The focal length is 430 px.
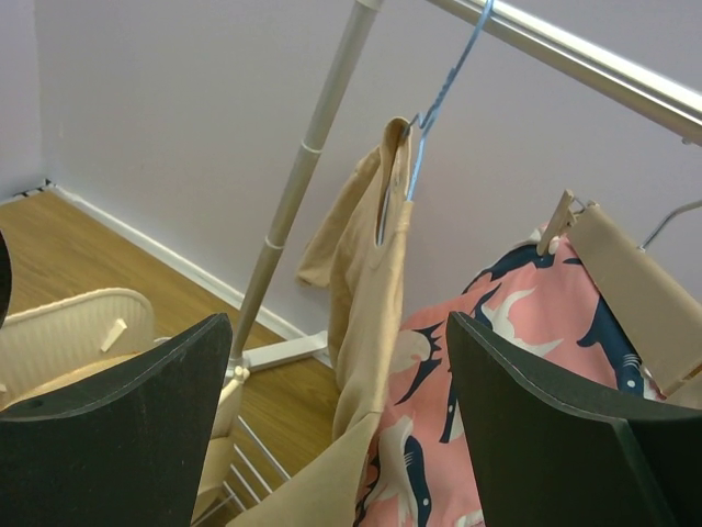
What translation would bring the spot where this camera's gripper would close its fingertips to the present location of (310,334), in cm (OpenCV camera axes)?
(-7.0, 10.2, 61.7)

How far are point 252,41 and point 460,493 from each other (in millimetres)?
574

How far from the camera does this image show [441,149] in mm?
546

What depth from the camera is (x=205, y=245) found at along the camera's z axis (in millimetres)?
761

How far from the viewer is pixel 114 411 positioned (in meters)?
0.08

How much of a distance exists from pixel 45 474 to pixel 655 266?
0.766ft

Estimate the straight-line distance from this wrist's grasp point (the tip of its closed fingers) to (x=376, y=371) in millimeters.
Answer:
113

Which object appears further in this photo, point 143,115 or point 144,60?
point 143,115

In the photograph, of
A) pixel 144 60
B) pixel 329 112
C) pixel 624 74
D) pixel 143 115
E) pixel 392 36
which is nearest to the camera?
pixel 624 74

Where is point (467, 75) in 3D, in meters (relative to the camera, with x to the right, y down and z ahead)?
(0.132, -0.221, 0.497)

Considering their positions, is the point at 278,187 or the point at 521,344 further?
the point at 278,187

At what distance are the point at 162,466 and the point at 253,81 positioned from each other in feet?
1.92

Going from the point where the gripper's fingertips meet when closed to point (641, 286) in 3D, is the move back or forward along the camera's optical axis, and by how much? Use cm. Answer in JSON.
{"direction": "forward", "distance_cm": 4.7}

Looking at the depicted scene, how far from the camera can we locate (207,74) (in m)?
0.61

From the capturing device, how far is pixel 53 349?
37.5 cm

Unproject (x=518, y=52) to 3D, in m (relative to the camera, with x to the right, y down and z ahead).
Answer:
(0.181, -0.235, 0.469)

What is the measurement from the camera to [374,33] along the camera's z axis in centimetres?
51.2

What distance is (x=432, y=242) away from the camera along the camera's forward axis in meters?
0.61

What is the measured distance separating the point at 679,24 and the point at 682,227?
0.697ft

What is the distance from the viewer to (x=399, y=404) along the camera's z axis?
1.119 feet

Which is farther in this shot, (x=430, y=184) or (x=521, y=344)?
(x=430, y=184)

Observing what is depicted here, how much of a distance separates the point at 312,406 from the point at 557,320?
477mm

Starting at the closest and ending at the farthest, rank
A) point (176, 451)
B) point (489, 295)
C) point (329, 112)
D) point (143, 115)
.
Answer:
point (176, 451), point (489, 295), point (329, 112), point (143, 115)

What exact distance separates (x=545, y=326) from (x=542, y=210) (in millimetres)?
319

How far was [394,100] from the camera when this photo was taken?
1.770 ft

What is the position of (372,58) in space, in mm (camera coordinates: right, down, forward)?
(23, -254, 526)

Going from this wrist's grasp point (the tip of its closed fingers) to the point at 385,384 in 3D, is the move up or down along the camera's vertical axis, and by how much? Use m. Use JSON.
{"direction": "down", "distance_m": 0.049}
